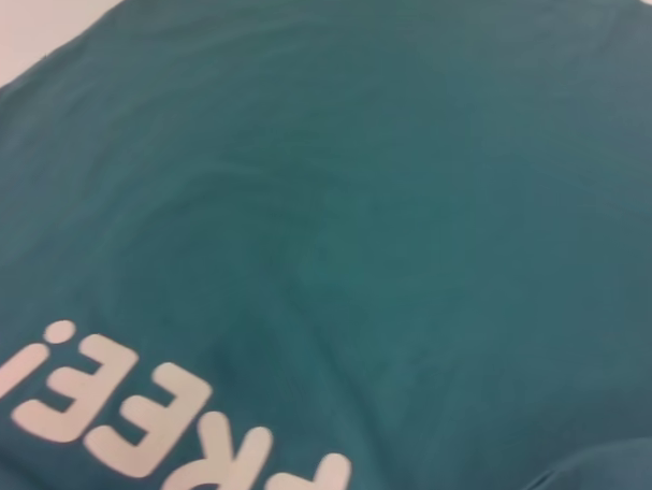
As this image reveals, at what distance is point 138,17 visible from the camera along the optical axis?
1.781 feet

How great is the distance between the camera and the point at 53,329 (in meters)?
0.329

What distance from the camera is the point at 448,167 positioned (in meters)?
0.406

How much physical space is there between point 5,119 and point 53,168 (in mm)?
66

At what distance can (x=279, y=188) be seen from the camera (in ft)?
1.299

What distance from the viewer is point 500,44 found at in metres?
0.505

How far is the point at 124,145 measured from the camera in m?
0.428

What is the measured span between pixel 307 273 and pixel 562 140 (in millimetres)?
196

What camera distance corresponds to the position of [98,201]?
392 millimetres

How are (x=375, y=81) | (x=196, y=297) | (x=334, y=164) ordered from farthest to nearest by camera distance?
1. (x=375, y=81)
2. (x=334, y=164)
3. (x=196, y=297)

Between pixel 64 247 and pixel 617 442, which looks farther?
pixel 64 247

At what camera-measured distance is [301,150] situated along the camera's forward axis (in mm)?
420

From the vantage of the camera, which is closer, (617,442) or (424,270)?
(617,442)

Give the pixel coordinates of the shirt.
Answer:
(353, 205)

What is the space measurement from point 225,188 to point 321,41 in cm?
18.0

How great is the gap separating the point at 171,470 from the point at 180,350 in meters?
0.060

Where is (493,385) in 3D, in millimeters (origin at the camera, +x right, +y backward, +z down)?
(77, -299, 64)

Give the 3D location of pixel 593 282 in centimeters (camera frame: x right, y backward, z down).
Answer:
(13.9, -33.9, 1.9)
